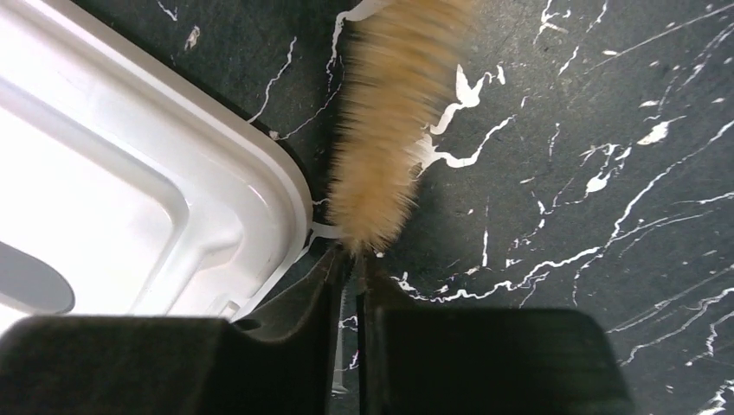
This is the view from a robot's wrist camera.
[INFO] dist the tan bristle brush at (389,130) to the white lid at (130,173) (centimetres): 9.0
[INFO] distance camera to the white lid at (130,173) (centimetres): 12.8
[INFO] the tan bristle brush at (389,130) z-depth (centimetres): 12.1
[INFO] the surface at (605,150) z-depth (centimetres): 12.2
[INFO] distance camera to the surface at (178,170) (centimetres): 12.6
[INFO] viewer distance to the surface at (698,382) (centimetres): 17.7
